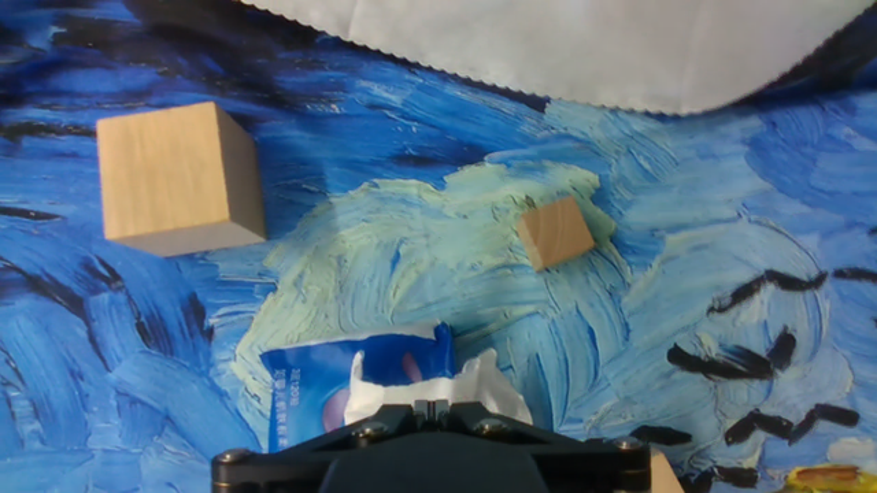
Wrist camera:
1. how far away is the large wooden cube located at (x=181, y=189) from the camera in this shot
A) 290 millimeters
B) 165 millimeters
A)
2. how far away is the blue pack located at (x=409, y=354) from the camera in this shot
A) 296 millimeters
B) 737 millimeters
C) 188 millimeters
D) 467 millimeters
A)
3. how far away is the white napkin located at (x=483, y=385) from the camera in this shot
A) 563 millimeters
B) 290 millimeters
B)
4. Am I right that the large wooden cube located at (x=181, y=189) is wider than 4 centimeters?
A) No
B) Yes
B)
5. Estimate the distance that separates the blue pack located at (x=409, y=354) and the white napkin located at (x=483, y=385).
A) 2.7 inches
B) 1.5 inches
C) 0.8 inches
B)
